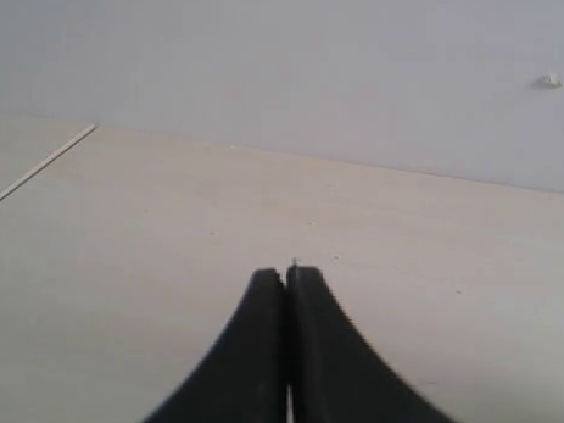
Prompt: Depth of the spot at <62, 417> from the viewer? Reply in plain English.
Response: From where the picture was taken, the spot at <62, 417> is about 37.8cm away.

Prompt: Measure how far the spot at <247, 166> and the spot at <115, 378> are from each other. Reply in plain English.
Response: The 3D distance between the spot at <247, 166> and the spot at <115, 378> comes to 34.3cm.

Prompt: So how far away from us is the spot at <247, 166> in this picture? Reply in plain English.
Response: Relative to the camera, the spot at <247, 166> sits at a depth of 70.2cm.

